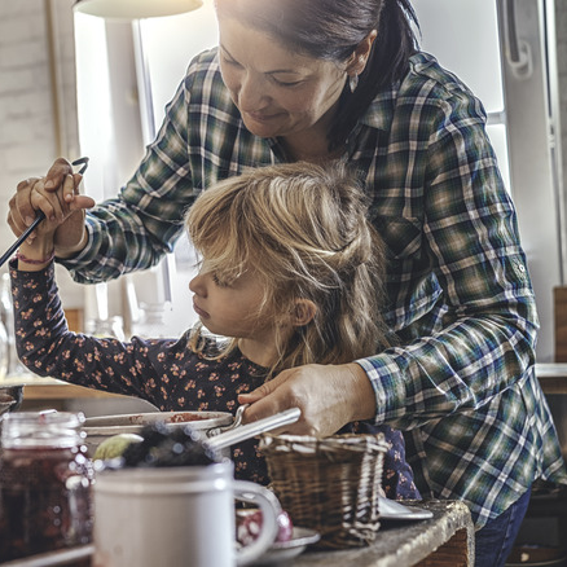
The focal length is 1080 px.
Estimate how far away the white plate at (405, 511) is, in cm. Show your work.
Endpoints: (377, 501), (433, 517)
Real span ≈ 6.5 cm
Span in the image = √((433 - 377)² + (517 - 501)²) = 58 px
Depth = focal length · real span / span in the image = 1080 · 6.5 / 58 = 121.0 cm
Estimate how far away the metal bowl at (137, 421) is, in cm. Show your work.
Endpoints: (85, 436), (232, 415)
Real span ≈ 18.3 cm
Span in the image = √((232 - 85)² + (436 - 415)²) = 148 px
Depth = focal length · real span / span in the image = 1080 · 18.3 / 148 = 133.5 cm
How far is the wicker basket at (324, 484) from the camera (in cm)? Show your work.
Endpoints: (260, 450), (387, 450)
Real span ≈ 12.9 cm
Span in the image = 387 - 260 = 127 px
Depth = focal length · real span / span in the image = 1080 · 12.9 / 127 = 109.7 cm
